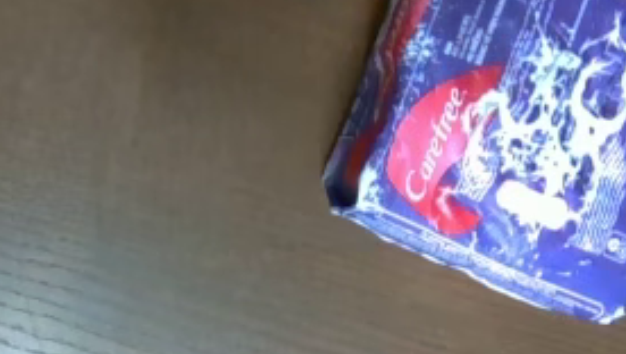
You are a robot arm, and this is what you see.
Question: depth from camera for the point at (182, 289)
Answer: It's about 30.6 cm away.

Question: What is the distance between the camera and the point at (189, 98)?
Answer: The camera is 30.4 cm from the point at (189, 98).

Question: What's nearer the camera in this picture, the point at (357, 159) or the point at (377, 250)?
Answer: It looks like the point at (357, 159) is nearer.

Question: Is the gap between the camera and the point at (486, 191) smaller than 50 cm? Write 1 for yes and 0 for no.
Answer: 1

